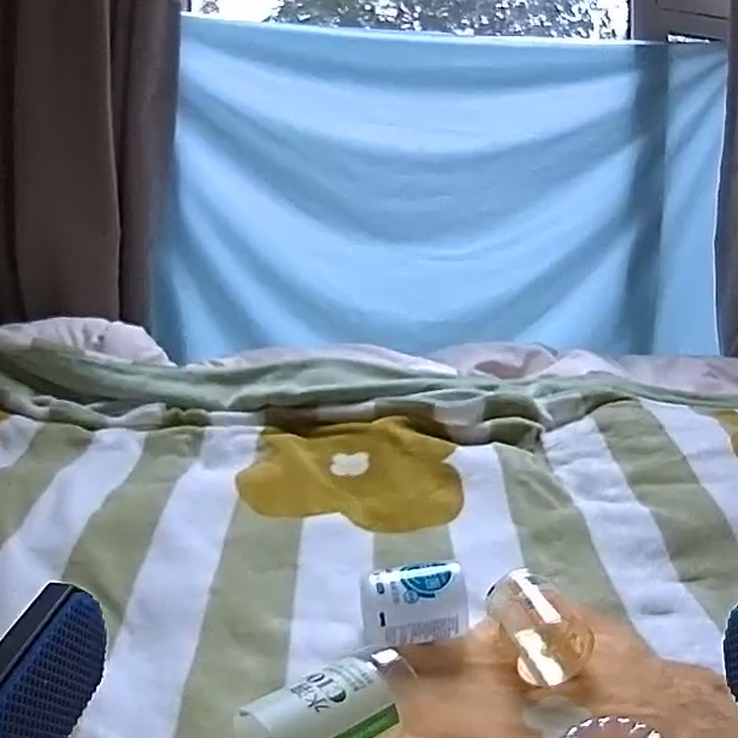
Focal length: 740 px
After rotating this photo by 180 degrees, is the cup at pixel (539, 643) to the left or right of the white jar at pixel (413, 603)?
Left.

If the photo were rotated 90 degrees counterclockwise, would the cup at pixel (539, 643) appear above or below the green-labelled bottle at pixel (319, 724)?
Above.

